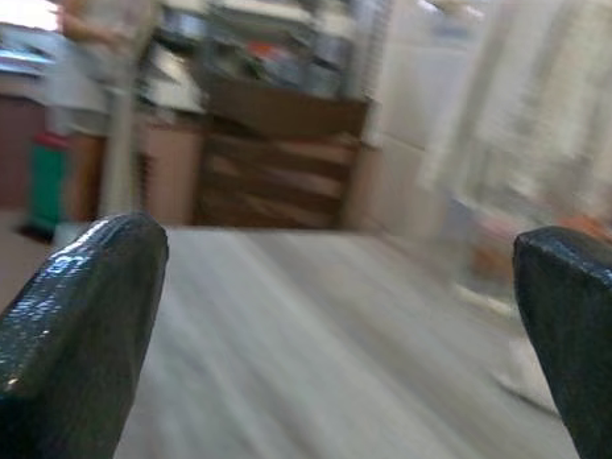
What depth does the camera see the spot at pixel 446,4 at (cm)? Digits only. 108.9
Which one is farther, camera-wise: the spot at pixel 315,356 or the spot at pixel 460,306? spot at pixel 460,306
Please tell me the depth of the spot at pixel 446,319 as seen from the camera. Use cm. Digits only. 46.0
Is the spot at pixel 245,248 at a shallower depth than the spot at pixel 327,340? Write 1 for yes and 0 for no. 0
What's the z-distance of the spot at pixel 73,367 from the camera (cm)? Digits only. 6.3
